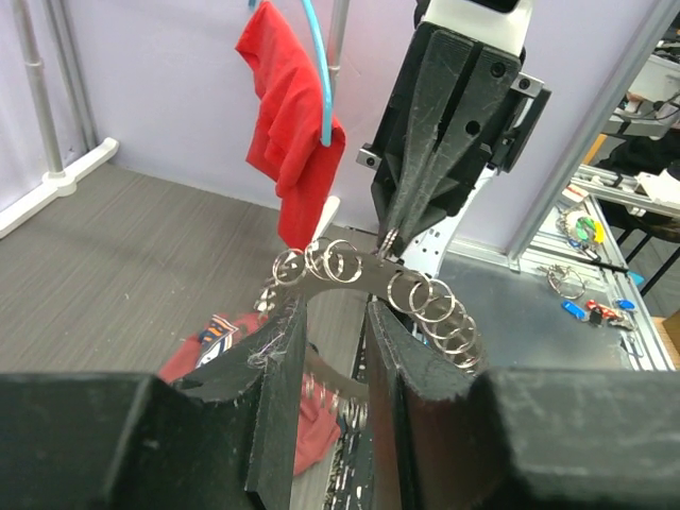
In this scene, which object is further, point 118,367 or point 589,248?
point 589,248

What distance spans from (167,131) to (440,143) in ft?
2.815

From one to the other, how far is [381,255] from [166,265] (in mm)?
643

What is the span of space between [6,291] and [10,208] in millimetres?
196

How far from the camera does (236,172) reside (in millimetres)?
948

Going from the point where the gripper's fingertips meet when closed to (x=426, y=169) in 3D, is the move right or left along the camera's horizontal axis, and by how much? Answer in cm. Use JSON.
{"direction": "right", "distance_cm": 4.8}

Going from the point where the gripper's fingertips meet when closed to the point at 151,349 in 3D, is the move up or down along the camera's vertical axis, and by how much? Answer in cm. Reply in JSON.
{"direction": "down", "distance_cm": 12.3}

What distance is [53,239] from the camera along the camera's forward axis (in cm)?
75.4

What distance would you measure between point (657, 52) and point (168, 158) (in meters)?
1.089

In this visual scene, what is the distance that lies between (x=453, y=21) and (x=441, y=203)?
0.338 ft

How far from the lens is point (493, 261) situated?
922 mm

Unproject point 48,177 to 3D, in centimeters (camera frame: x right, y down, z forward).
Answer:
(-58.4, -15.8, 82.3)

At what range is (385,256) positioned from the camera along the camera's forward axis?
0.692 feet

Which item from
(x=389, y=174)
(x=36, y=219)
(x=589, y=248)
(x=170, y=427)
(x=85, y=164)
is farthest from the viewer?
(x=589, y=248)

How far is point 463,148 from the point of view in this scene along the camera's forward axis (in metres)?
0.223

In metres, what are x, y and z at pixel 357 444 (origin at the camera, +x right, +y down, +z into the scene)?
(0.024, 0.262, 0.578)

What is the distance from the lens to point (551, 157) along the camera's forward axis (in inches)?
31.18

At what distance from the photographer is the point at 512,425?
0.033 metres

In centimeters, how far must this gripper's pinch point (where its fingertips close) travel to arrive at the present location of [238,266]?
66.4

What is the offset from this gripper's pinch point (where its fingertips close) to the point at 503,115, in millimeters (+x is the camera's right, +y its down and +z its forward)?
(100, -102, 98)

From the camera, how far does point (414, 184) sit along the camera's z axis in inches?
8.60

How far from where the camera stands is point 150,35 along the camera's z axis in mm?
797

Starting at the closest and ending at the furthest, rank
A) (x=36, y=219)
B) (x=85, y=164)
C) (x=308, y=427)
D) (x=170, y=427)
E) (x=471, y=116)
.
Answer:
(x=170, y=427), (x=471, y=116), (x=308, y=427), (x=36, y=219), (x=85, y=164)

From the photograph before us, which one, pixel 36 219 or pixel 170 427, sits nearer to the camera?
pixel 170 427

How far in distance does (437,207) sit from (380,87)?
575mm

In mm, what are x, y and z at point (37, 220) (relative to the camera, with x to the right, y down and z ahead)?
(-573, -69, 779)

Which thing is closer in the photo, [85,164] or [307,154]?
[307,154]
